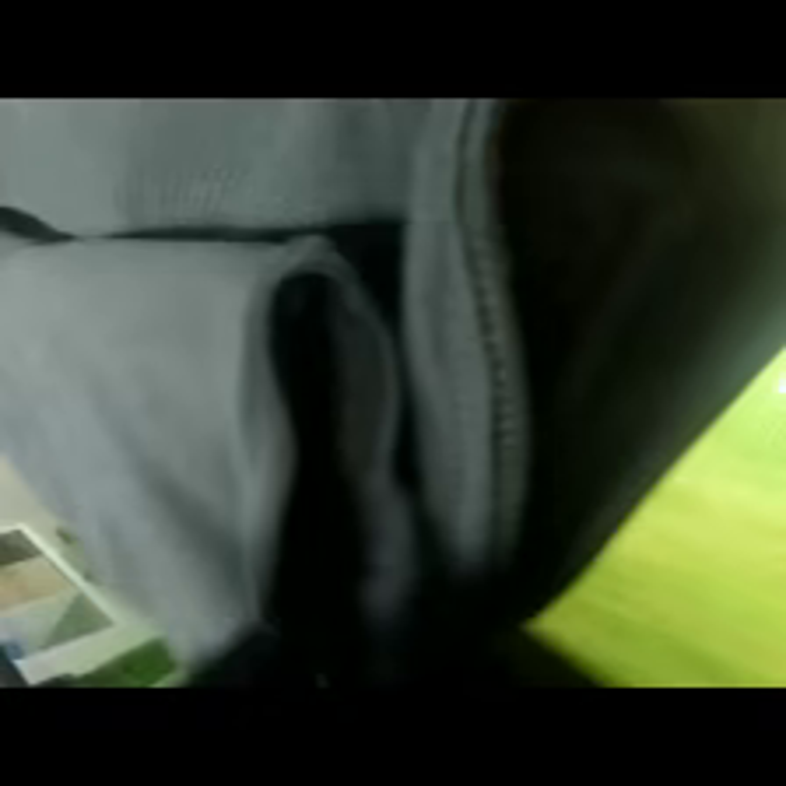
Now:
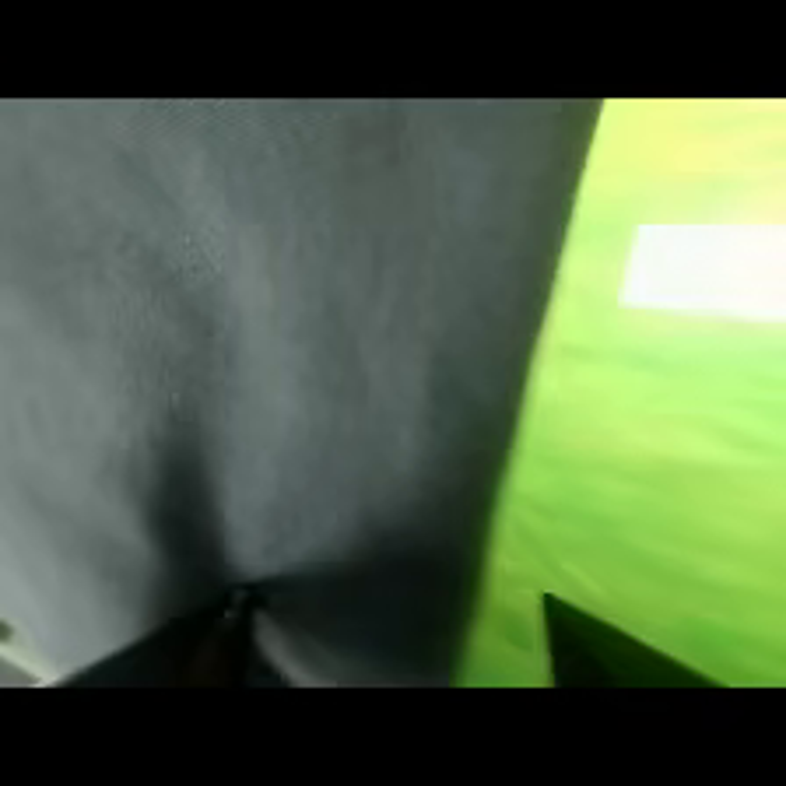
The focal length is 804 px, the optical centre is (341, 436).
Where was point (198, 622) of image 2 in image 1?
on the gripper
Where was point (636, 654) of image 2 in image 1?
on the gripper
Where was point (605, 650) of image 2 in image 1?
on the gripper
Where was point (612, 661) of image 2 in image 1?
on the gripper
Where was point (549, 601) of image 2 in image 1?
on the gripper
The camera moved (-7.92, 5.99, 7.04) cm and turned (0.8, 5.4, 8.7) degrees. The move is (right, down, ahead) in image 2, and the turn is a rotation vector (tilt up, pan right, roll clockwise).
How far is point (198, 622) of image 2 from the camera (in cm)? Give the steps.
In image 1: it moves with the camera, so can't triangulate
Estimated depth ≈ 14.0 cm
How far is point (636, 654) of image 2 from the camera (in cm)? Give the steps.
In image 1: it moves with the camera, so can't triangulate
Estimated depth ≈ 12.7 cm
